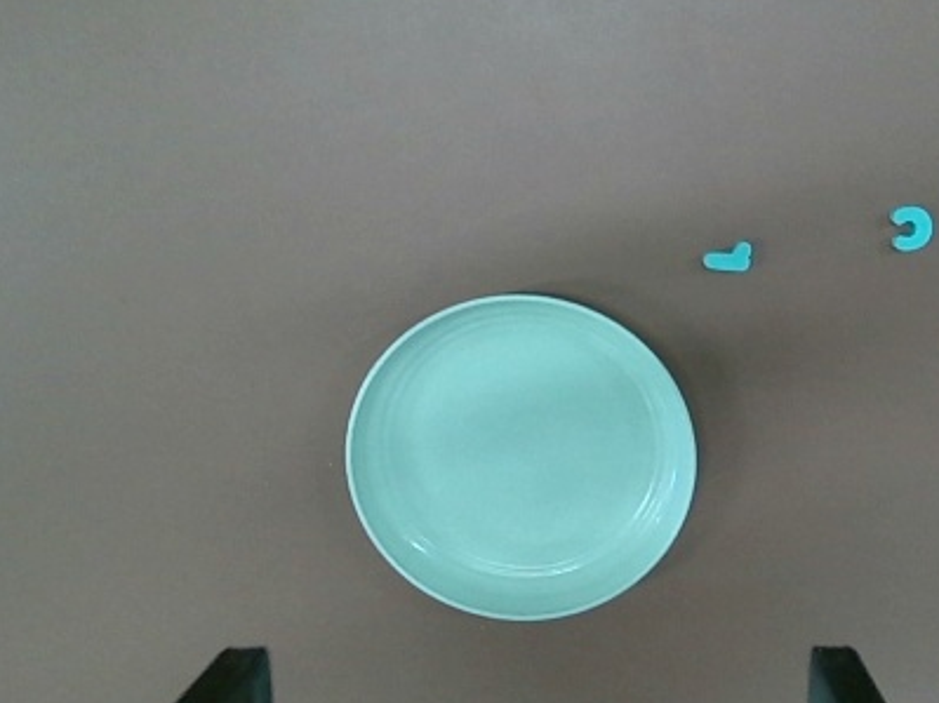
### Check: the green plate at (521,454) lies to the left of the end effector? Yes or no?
yes

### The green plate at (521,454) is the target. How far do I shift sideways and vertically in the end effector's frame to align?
You'd move 1.5 in to the left and 1.9 in down.

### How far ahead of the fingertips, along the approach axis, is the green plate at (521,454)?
Roughly 14.6 in ahead of the tips.

